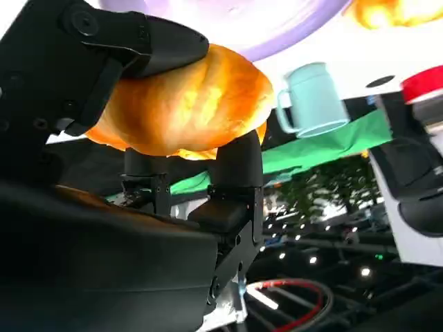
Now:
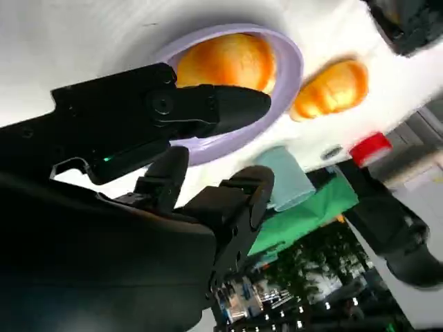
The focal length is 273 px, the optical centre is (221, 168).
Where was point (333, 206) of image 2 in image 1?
[361, 140]
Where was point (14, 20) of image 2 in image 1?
out of view
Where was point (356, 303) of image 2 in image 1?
[354, 230]
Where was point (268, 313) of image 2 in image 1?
[272, 223]
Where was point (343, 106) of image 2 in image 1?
[422, 17]
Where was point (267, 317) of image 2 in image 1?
[270, 226]
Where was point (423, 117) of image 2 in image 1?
out of view
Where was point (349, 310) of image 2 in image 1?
[346, 234]
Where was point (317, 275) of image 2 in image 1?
[325, 200]
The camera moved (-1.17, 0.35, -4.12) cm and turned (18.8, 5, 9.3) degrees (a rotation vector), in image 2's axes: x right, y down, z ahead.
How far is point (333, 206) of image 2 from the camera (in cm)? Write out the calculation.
In image 1: (361, 140)
Lens distortion: small
Without the rotation = (361, 140) rotated by (-18.8, -5, -9.3) degrees = (334, 210)
Shift in y = 210 − 206 = 4 px, too small to triangulate
Depth by eye ≈ 100.0 cm
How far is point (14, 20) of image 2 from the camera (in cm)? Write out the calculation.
In image 1: out of view, so can't triangulate
Depth by eye ≈ 15.1 cm
